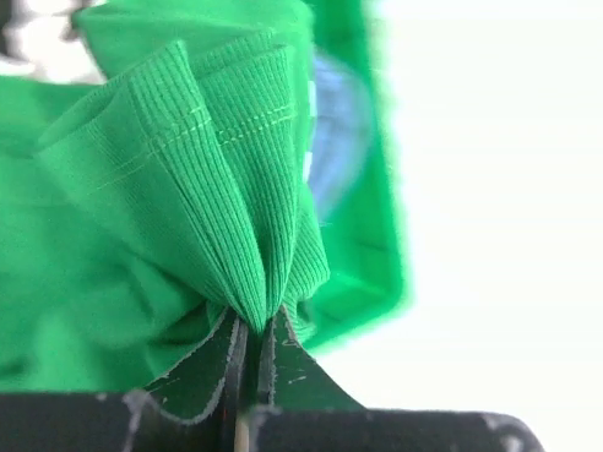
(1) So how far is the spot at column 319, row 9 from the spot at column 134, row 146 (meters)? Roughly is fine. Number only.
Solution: 0.23
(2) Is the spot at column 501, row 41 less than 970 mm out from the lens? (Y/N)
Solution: Y
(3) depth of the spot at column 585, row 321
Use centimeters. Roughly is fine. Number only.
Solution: 60
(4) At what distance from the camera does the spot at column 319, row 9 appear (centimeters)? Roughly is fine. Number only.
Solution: 32
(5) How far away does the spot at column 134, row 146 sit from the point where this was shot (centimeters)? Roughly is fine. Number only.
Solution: 13
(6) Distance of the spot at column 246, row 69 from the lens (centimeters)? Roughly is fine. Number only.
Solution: 13
